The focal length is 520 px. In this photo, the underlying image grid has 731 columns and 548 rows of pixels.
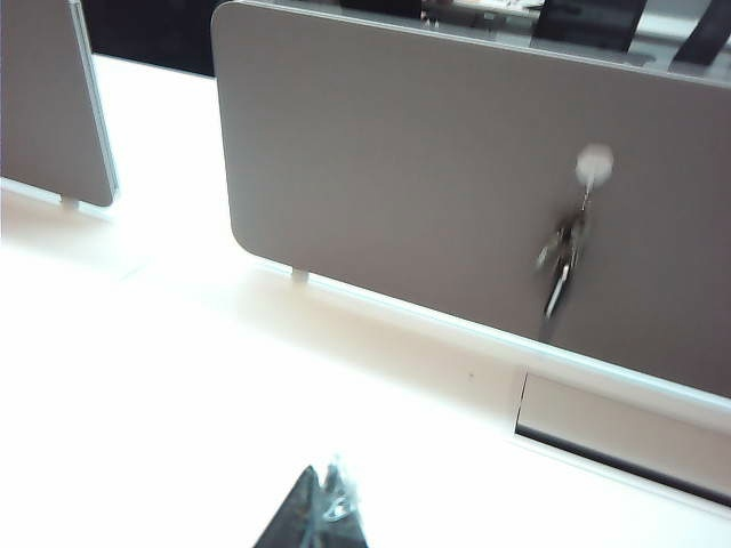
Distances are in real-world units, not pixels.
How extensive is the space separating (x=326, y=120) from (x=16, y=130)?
19.50 inches

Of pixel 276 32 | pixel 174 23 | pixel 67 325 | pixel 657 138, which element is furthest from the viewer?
pixel 174 23

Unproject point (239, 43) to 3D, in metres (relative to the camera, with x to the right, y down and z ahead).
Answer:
(-0.140, -0.240, 0.549)

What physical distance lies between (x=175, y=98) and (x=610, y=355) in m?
1.144

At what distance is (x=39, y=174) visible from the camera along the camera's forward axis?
778 millimetres

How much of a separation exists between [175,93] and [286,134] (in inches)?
34.50

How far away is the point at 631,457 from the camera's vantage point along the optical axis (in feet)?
1.706

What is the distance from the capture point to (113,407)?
0.522 metres

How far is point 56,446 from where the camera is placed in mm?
480

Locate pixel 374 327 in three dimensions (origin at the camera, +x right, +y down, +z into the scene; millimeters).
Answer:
(3, 69, 652)

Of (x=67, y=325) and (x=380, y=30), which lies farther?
(x=67, y=325)

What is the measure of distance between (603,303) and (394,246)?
0.779 ft

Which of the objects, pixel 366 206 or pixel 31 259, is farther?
pixel 31 259

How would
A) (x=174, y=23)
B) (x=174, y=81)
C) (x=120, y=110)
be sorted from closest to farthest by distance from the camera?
(x=120, y=110) → (x=174, y=81) → (x=174, y=23)

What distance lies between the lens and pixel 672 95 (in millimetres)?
433

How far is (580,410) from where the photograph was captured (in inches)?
22.32

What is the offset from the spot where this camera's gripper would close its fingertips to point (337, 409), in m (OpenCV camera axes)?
(-0.027, 0.106, 0.446)

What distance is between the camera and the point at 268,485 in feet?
1.527

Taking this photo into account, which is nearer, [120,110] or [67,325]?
[67,325]

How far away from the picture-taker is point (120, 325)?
61.8 centimetres

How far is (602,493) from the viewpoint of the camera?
484 mm

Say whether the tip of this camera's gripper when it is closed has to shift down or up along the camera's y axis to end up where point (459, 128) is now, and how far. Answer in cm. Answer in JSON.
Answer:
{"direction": "up", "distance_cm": 17.9}

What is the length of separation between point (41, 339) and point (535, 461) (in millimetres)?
549

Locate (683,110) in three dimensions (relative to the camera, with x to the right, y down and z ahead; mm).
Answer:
(260, -135, 435)

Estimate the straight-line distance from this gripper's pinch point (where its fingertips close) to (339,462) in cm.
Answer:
42.0

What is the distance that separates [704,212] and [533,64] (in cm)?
20.4

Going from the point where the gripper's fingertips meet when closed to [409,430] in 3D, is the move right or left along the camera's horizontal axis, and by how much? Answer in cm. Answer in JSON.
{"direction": "right", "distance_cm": 4.7}
